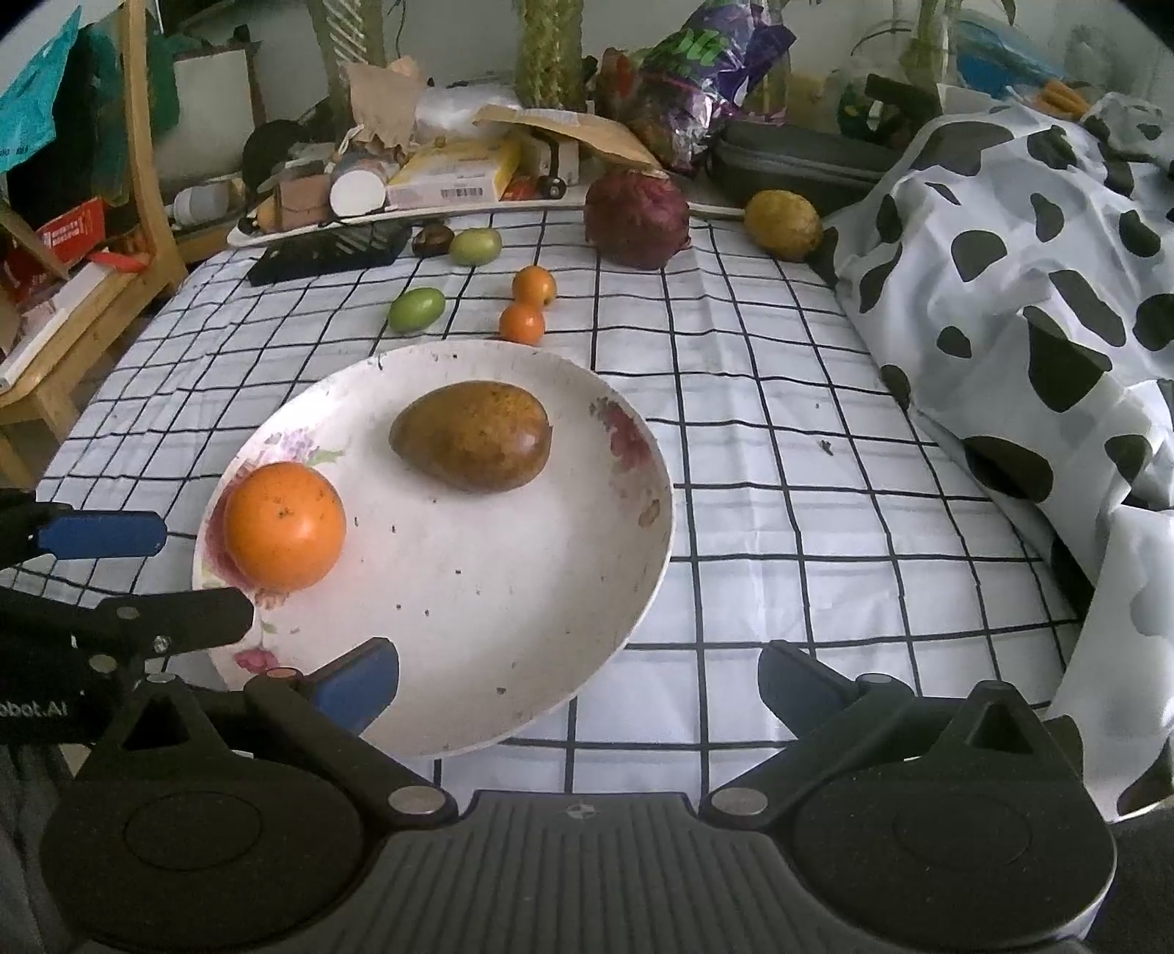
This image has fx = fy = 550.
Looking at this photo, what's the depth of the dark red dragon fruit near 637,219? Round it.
Looks like 33 cm.

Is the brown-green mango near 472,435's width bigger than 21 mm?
Yes

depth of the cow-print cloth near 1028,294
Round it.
It's 25 cm away.

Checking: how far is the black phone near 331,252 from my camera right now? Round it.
Maybe 40 cm.

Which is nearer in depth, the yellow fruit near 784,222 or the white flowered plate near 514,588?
The white flowered plate is nearer.

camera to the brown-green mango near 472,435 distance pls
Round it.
It's roughly 22 cm from the lens.

